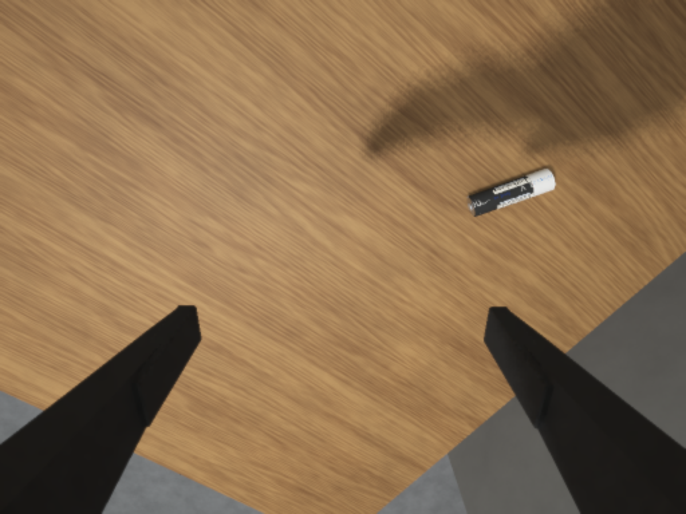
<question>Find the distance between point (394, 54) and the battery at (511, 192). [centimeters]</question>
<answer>Around 13.8 centimeters, point to point.</answer>
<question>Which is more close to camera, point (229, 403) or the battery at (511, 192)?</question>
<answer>Pretty sure it's the battery at (511, 192).</answer>
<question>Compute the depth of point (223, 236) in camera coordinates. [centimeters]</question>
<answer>Roughly 32.4 centimeters from the viewpoint.</answer>
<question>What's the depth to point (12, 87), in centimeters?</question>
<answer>27.7 centimeters or so.</answer>
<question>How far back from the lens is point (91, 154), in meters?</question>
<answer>It's 0.296 meters away.</answer>
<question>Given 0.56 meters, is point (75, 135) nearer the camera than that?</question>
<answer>Yes.</answer>
